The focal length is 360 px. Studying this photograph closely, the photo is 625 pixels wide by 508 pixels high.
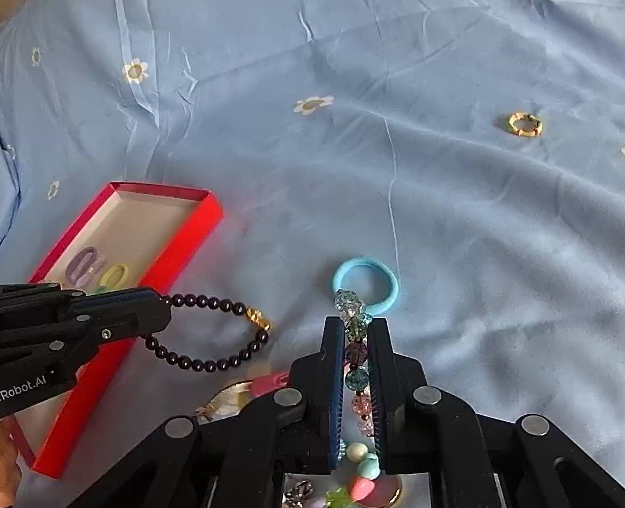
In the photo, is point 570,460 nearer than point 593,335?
Yes

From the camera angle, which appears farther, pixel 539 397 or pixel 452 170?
pixel 452 170

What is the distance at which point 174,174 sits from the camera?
38.3cm

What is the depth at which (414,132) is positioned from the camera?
263mm

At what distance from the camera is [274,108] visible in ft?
1.303

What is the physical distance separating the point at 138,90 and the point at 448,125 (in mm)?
467

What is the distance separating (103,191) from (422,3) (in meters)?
0.460

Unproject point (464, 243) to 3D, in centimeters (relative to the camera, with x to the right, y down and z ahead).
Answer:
(8.6, -0.6, 18.9)

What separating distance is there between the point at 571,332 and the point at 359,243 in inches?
5.41

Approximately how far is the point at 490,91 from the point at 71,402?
0.441 metres

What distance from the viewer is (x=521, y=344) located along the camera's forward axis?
14.5 cm

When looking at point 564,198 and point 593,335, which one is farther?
point 564,198

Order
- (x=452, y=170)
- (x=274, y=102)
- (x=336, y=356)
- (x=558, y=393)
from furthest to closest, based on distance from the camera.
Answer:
(x=274, y=102) → (x=452, y=170) → (x=558, y=393) → (x=336, y=356)

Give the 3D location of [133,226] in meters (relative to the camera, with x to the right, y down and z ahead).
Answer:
(-0.200, -0.027, 0.358)

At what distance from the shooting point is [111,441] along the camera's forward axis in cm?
18.9

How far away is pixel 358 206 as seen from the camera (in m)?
0.238

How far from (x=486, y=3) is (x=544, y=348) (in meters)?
0.391

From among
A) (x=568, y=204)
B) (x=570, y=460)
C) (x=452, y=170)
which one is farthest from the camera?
(x=452, y=170)

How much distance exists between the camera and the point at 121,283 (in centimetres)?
29.7

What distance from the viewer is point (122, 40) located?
448 mm

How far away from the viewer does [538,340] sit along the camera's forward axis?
0.465 ft

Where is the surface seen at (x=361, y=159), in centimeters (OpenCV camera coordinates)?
(3.8, -7.6, 27.3)

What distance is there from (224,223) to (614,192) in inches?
11.72
